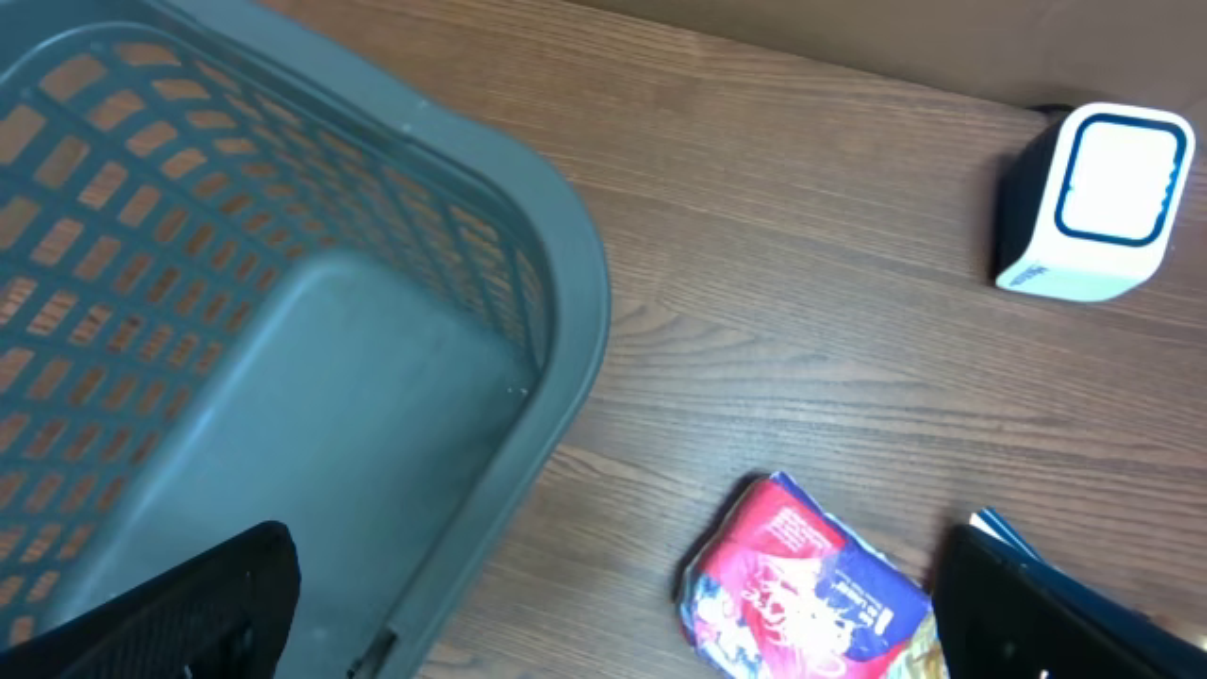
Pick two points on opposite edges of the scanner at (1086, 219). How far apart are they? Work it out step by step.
Real size ≈ 14.3 cm
Edge pixels: (1072, 300), (1107, 104)
Size in the image = √((1107 - 1072)² + (300 - 104)²) = 199 px
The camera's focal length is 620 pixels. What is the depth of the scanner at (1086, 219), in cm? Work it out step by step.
Distance from the camera = focal length · real size / size in the image = 620 · 14.3 / 199 = 44.6 cm
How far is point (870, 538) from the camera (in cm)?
45.3
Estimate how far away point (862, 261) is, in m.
0.50
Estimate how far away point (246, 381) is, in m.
0.46
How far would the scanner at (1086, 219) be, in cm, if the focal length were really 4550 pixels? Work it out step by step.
Distance from the camera = focal length · real size / size in the image = 4550 · 14.3 / 199 = 327.0 cm
